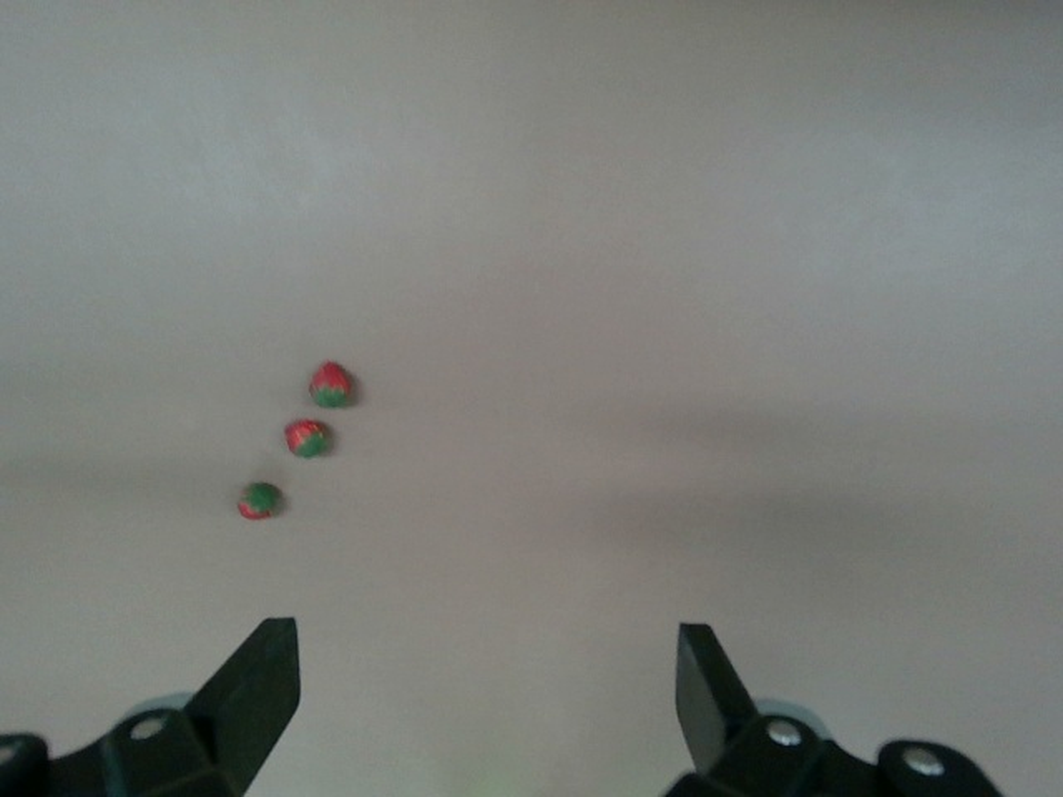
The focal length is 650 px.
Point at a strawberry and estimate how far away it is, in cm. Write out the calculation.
Pixel: (329, 382)
Edge pixels: (309, 384), (354, 384)
Apparent size = 354 - 309 = 45 px
Real size: about 3.7 cm
Depth = focal length * real size / apparent size = 650 * 3.7 / 45 = 53.4 cm
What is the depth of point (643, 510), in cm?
58.2
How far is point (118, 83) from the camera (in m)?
0.493
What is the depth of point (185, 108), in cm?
49.8
